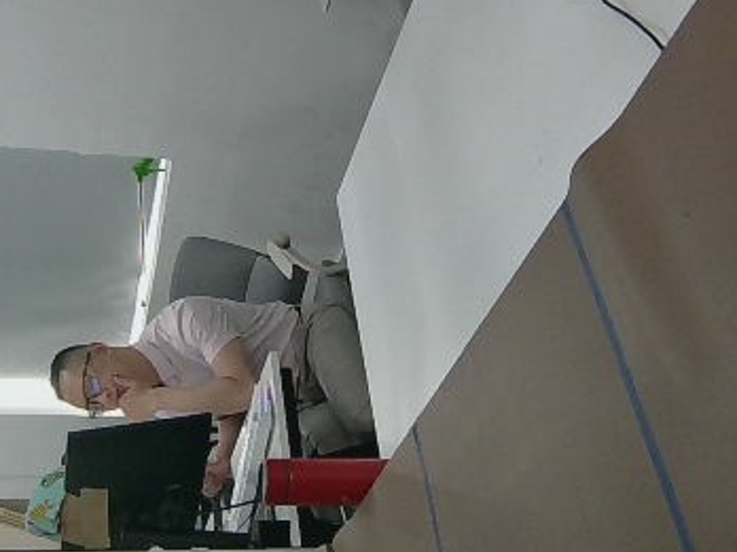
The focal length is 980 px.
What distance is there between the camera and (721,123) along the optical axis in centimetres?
65.4

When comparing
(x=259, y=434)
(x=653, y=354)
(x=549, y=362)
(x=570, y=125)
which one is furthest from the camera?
(x=259, y=434)

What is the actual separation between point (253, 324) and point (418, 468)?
5.312ft

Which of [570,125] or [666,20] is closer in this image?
[666,20]

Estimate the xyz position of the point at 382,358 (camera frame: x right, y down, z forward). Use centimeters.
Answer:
(2.1, 13.1, 156.6)

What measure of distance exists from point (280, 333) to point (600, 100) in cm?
181.7

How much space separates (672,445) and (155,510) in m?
1.735

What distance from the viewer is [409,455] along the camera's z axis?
1.158 meters

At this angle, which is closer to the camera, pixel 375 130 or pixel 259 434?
pixel 375 130

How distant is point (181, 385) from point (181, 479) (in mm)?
434

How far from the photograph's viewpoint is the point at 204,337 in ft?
8.442

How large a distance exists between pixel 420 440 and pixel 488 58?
484 millimetres

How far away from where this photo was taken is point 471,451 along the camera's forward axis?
3.258 ft

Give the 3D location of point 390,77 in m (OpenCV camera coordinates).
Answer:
(0.035, -0.321, 1.581)

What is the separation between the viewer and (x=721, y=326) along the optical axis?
0.647 metres

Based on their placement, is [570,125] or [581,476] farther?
[570,125]

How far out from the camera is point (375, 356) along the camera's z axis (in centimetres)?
158.8

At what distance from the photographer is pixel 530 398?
0.883m

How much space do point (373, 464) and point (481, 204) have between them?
1.295 feet

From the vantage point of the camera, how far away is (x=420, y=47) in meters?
1.464

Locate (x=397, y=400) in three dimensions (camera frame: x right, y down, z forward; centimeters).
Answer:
(4.2, 18.9, 149.4)

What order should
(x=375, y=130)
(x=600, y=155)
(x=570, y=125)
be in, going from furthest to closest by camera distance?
(x=375, y=130) > (x=570, y=125) > (x=600, y=155)

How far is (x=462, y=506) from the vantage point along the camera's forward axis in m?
1.010
